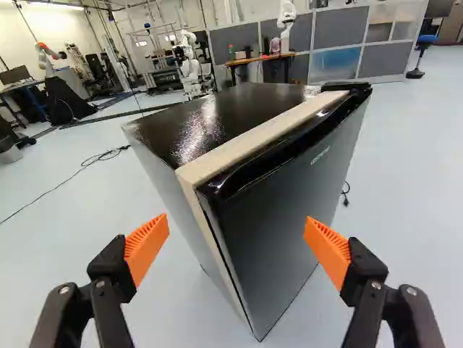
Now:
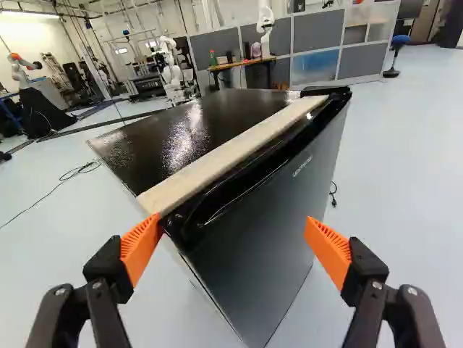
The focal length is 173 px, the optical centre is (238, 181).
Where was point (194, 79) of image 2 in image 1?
[212, 73]
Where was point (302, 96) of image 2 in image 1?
[322, 90]
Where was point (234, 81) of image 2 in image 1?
[251, 77]
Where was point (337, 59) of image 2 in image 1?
[358, 57]
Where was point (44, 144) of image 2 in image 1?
[66, 131]
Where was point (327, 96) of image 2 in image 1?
[347, 91]
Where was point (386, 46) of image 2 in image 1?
[411, 46]
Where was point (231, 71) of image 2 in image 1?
[249, 66]
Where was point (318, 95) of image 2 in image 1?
[338, 90]
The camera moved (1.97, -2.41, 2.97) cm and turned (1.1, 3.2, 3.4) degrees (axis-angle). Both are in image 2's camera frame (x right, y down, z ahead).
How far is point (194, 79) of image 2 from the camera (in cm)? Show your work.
Match in image 1: (212, 73)
Lens distortion: small
Without the rotation = (212, 73) rotated by (-1.1, -3.2, -3.4) degrees = (196, 78)
Parallax in x = 196 - 194 = 2 px, too small to triangulate
Depth by eye ≈ 283.8 cm
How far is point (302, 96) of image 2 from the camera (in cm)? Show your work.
Match in image 1: (322, 90)
Lens distortion: small
Without the rotation = (322, 90) rotated by (-1.1, -3.2, -3.4) degrees = (304, 92)
Parallax in y = 92 - 96 = -4 px, too small to triangulate
Depth by eye ≈ 41.6 cm
